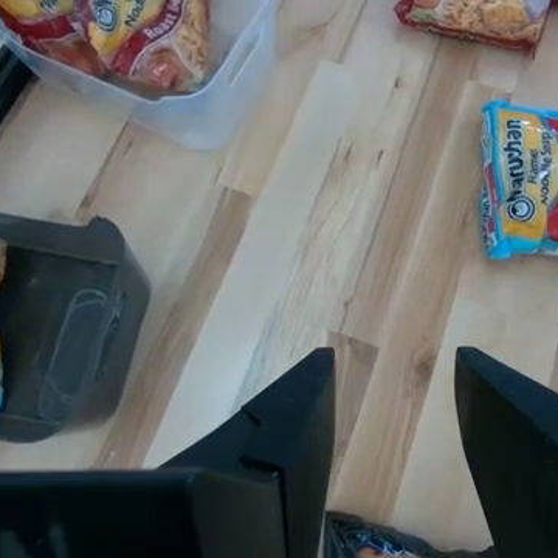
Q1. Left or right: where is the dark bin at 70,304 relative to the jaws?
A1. Left

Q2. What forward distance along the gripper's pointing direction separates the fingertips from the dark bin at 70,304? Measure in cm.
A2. About 25.3 centimetres

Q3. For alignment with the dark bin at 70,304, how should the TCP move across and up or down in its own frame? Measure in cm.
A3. Left: 22.2 centimetres, down: 8.9 centimetres

